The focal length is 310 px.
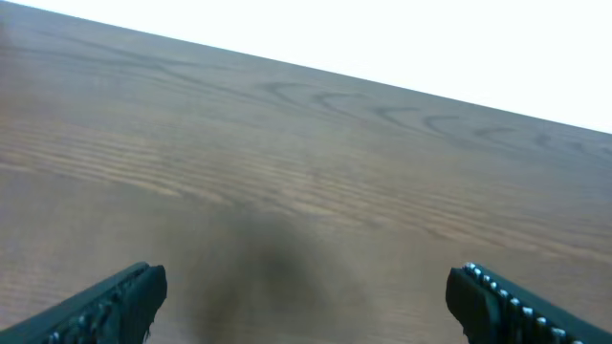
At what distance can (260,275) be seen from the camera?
0.315 meters

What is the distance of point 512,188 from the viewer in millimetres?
489

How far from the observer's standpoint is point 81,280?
27.8 cm

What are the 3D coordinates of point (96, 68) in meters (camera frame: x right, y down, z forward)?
(-0.330, -0.162, 0.478)

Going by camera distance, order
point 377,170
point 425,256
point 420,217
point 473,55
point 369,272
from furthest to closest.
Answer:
1. point 473,55
2. point 377,170
3. point 420,217
4. point 425,256
5. point 369,272

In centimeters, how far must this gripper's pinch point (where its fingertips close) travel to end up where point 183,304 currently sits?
23.6

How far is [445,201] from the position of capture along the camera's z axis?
43.9 centimetres

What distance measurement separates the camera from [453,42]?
559mm

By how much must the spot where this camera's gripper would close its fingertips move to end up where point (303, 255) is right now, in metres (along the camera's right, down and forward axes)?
(-0.004, 0.057, 0.244)

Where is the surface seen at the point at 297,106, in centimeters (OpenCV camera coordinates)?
(-1.8, -10.9, 51.7)

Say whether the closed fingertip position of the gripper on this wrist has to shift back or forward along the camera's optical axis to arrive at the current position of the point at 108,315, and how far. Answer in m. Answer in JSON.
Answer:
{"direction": "back", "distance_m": 0.022}

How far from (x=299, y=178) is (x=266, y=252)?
0.382 ft

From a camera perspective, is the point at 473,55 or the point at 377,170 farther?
the point at 473,55

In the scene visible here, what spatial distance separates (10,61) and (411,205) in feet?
2.002

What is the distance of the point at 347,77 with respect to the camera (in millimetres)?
614

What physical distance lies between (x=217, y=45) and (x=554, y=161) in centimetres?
66.4

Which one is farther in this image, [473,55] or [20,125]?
[473,55]

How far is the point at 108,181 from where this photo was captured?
35.1cm

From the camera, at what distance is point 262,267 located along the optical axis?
1.054 ft

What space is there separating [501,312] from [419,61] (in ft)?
1.943

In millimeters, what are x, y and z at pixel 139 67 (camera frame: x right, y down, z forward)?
(-276, -171, 502)

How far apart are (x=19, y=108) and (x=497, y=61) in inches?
30.00

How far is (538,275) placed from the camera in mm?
385

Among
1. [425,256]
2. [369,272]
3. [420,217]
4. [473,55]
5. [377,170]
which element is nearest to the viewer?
[369,272]

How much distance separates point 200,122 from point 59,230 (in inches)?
8.31

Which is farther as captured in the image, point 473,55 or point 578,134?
point 578,134

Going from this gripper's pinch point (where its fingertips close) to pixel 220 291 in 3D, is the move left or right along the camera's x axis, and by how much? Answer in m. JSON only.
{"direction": "left", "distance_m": 0.083}
